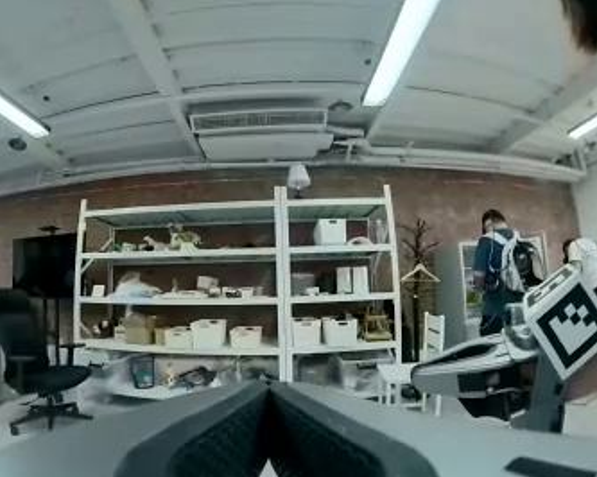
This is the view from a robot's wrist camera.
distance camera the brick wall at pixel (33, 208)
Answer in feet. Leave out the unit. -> 8.8
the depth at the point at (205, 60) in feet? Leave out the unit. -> 6.1
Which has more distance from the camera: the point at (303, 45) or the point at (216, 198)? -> point at (216, 198)
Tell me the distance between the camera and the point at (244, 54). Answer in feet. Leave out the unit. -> 6.2
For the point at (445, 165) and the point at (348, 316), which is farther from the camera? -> point at (445, 165)
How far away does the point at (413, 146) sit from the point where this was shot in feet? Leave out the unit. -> 11.1
